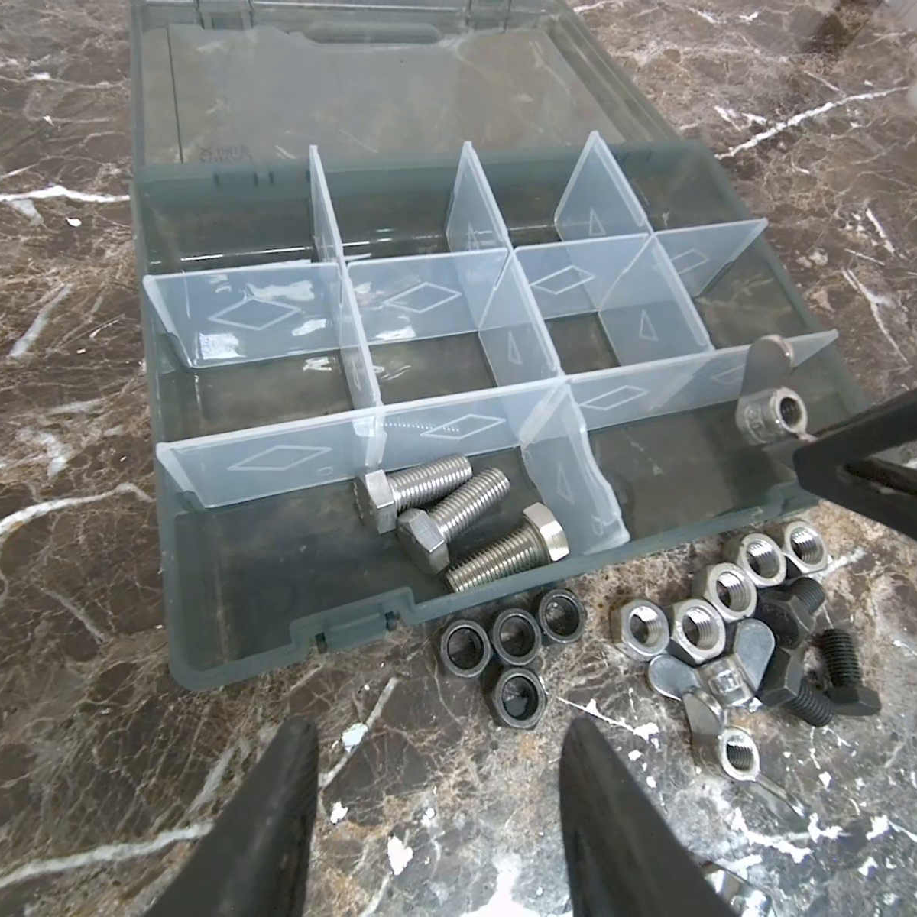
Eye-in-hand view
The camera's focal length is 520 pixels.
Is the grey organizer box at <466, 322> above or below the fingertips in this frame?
Above
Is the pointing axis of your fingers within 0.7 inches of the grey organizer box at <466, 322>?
No
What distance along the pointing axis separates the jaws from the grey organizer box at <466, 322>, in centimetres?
About 20.2 centimetres
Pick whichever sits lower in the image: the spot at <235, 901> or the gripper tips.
The spot at <235, 901>
